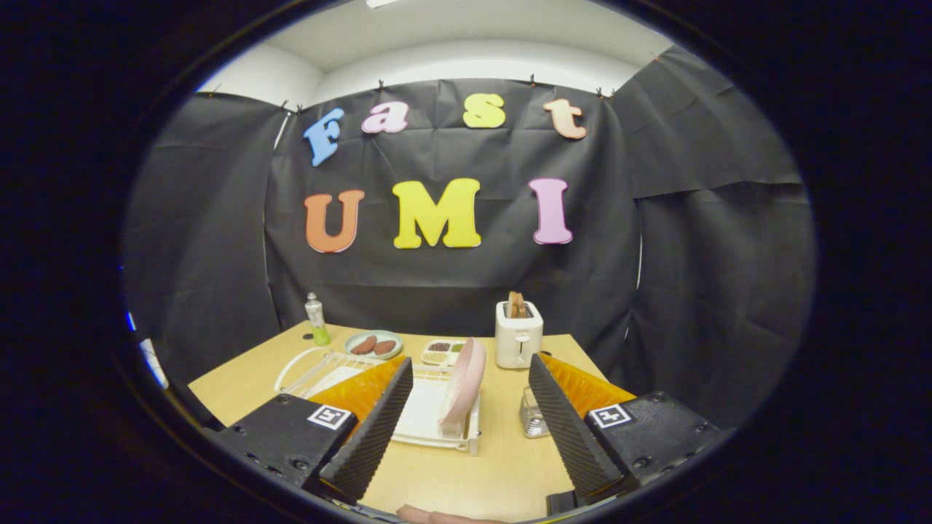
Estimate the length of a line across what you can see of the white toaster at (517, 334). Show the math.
True size ≈ 12.9 cm
Edge pixels: (495, 334), (542, 334)
Size in the image = 542 − 495 = 47 px
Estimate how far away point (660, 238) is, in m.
0.709
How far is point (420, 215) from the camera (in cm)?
88.0
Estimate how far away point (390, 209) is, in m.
0.872
